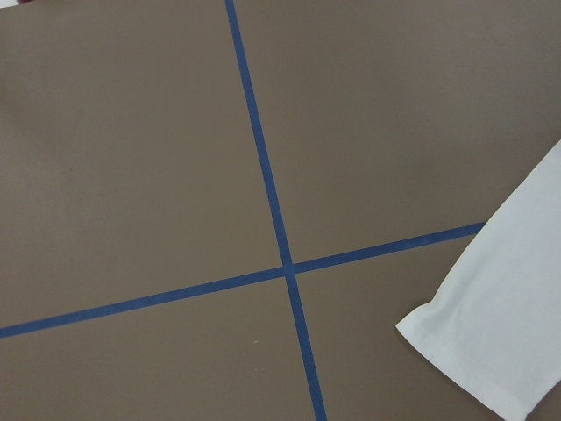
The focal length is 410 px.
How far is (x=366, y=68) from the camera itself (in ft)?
1.485

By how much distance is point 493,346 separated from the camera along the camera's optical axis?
1.223 feet

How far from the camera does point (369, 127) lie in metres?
0.435

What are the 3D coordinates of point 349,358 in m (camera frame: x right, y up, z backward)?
(0.064, -0.136, -0.381)

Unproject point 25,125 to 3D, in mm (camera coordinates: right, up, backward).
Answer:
(-294, 100, -468)

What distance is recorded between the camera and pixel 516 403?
1.177 ft

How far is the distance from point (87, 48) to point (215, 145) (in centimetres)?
20.7

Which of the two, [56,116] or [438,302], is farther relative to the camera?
[56,116]

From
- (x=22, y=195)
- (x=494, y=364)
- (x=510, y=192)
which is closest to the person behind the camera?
(x=494, y=364)

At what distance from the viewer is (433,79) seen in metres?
0.443

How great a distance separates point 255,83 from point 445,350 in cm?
33.7

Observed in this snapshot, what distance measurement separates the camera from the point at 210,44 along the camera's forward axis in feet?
1.561

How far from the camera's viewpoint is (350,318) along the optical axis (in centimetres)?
39.0

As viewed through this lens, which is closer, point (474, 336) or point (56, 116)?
point (474, 336)

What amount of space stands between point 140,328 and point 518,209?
0.391 m

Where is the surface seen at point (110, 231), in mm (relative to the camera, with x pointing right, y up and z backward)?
(-179, -19, -429)

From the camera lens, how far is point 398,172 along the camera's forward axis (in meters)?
0.421

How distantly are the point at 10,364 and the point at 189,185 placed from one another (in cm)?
25.1

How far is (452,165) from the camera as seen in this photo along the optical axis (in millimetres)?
419

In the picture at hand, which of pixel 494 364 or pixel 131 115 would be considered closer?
pixel 494 364

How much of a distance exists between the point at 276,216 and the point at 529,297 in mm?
252

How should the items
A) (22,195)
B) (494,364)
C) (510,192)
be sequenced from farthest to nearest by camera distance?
1. (22,195)
2. (510,192)
3. (494,364)

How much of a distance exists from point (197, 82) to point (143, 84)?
6.4 centimetres
